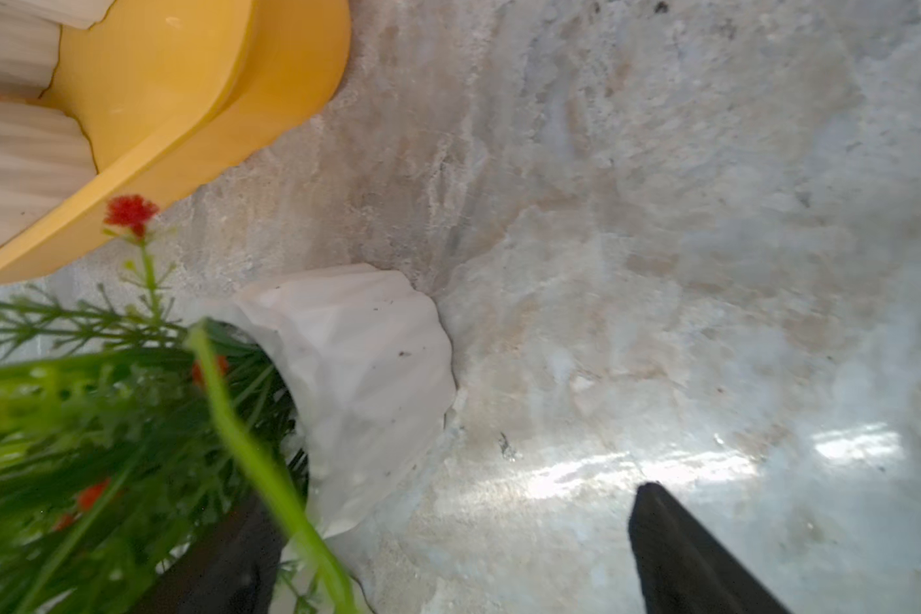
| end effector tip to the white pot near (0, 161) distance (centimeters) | 33.1 |
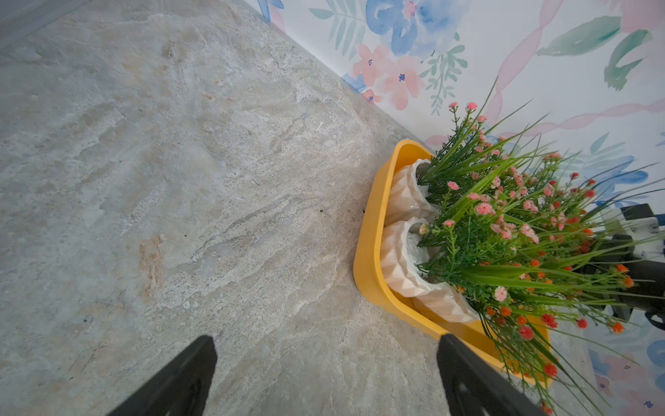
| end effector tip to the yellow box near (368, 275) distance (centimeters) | 17.1 |
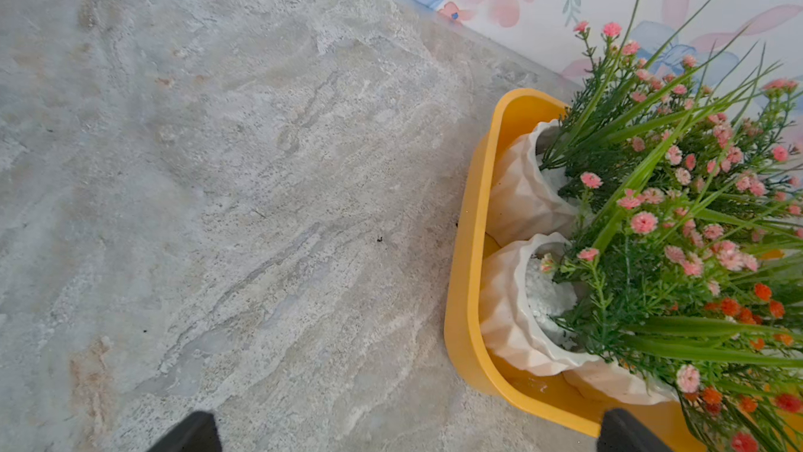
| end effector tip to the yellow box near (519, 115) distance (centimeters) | 29.9 |
